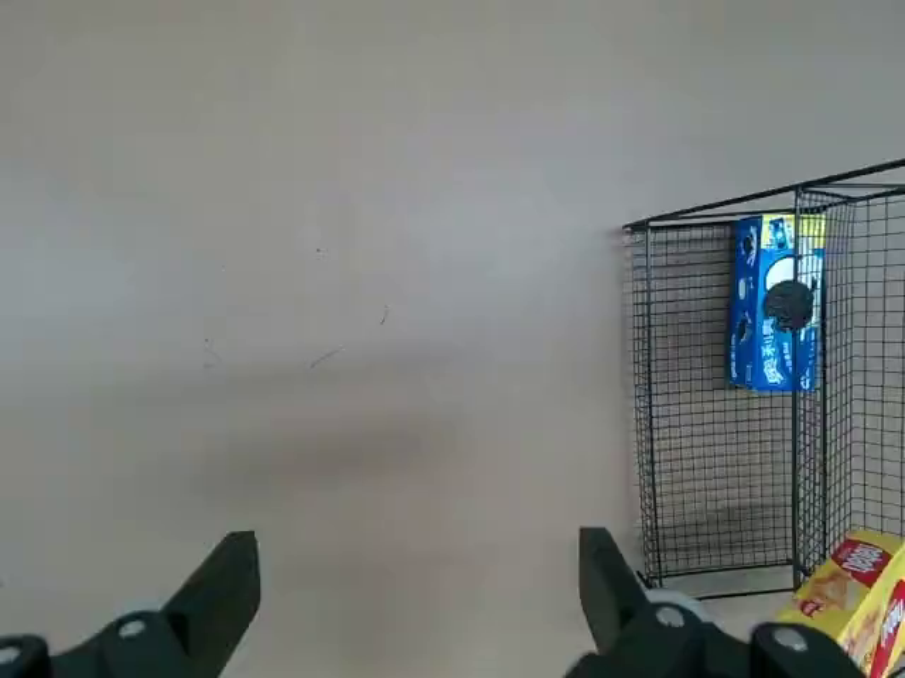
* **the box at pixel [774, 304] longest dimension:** 17.0 centimetres
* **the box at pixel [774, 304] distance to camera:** 52.8 centimetres
